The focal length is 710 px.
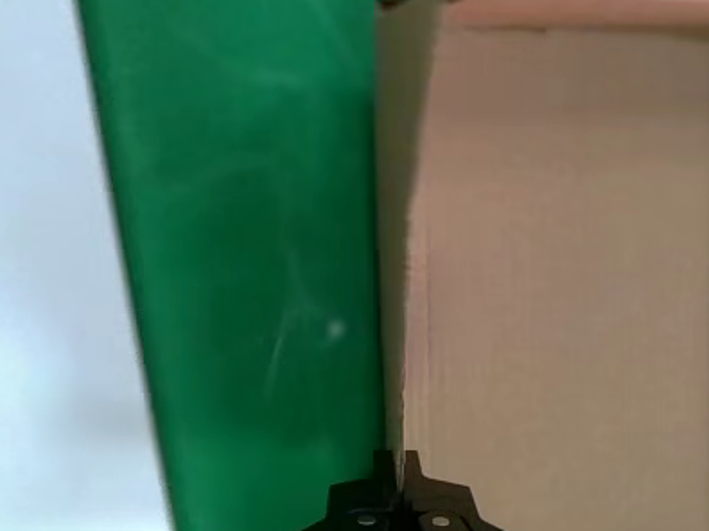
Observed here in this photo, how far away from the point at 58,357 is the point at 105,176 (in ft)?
0.16

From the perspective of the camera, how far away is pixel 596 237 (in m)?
0.23

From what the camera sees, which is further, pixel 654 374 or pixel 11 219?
pixel 654 374

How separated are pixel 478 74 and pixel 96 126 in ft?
0.36

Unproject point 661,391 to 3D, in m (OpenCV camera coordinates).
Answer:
(0.106, 0.044, 0.242)

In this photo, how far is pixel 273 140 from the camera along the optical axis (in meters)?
0.21

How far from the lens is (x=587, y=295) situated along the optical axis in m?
0.23

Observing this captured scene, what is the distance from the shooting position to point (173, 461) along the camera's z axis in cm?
20.0

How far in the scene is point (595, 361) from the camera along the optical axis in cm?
23.1

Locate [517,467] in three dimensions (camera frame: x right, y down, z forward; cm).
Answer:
(5.2, 6.4, 22.4)

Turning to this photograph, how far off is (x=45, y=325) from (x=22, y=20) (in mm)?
81

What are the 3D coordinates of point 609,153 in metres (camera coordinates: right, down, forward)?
(0.083, -0.037, 0.225)

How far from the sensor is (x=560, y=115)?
0.714 ft

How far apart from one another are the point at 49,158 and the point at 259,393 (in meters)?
0.09

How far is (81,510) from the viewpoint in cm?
18.8

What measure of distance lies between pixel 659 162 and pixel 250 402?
0.15 metres

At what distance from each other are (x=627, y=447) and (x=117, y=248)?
177 millimetres

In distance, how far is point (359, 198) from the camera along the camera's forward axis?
0.734 ft

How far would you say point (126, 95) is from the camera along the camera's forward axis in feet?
0.64
